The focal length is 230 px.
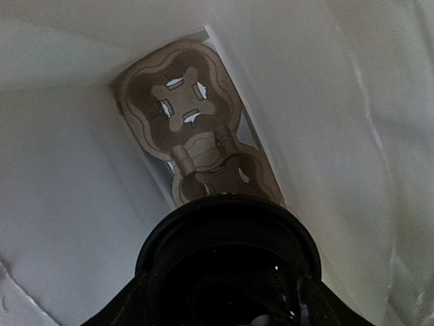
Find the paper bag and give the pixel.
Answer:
[74,224]

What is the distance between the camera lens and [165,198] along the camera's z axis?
266 mm

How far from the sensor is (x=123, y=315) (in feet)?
0.188

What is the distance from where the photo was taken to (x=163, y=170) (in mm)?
265

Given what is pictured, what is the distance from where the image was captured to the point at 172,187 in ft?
0.875

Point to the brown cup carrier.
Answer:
[182,115]

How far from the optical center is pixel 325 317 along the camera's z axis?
0.054 metres
